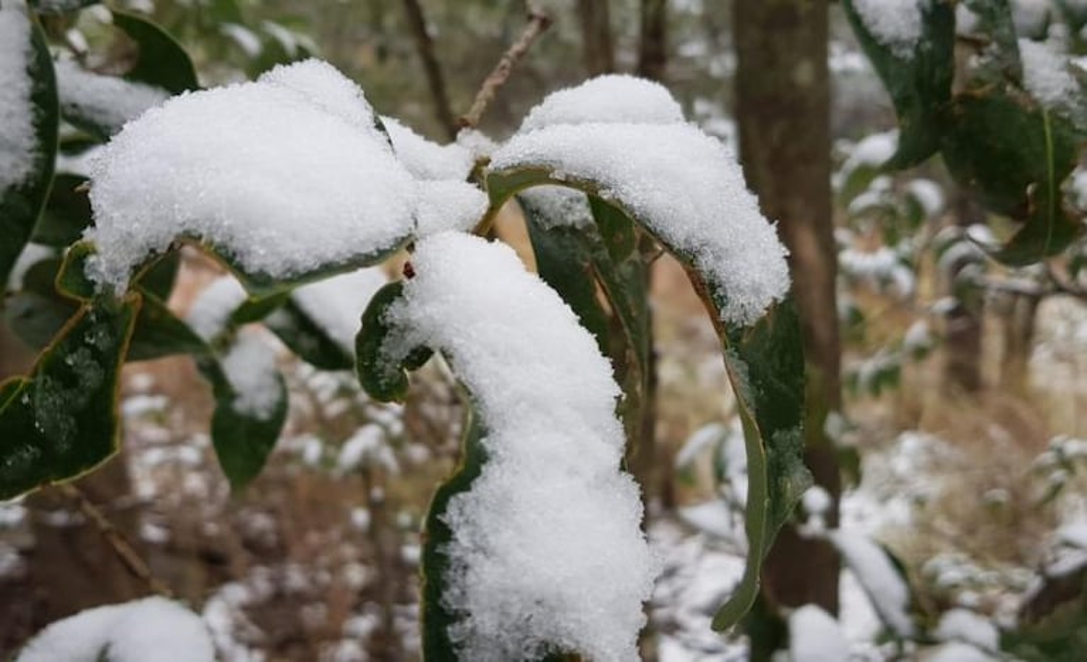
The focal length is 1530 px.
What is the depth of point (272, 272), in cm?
22.8
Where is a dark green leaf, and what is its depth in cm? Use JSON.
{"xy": [373, 352], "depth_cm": 26.8}
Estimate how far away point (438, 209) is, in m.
0.276
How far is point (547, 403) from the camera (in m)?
0.242
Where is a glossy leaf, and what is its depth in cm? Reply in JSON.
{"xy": [751, 383], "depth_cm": 26.1}
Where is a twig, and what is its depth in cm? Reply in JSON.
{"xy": [505, 67], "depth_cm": 33.7}
